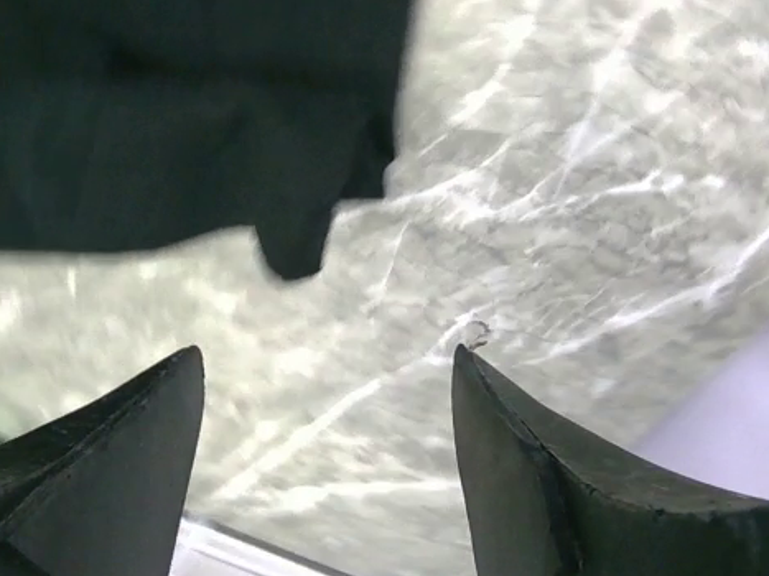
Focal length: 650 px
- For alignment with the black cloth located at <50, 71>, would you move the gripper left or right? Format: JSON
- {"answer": "left"}
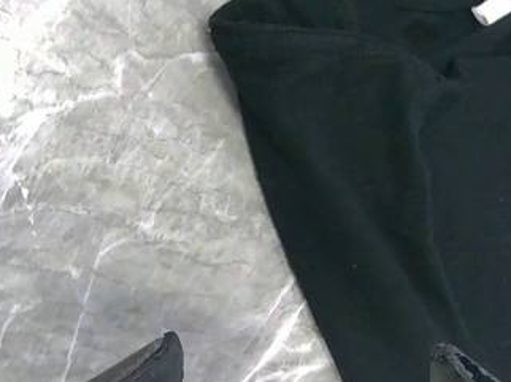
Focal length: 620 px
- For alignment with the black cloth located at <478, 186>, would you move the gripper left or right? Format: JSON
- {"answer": "right"}
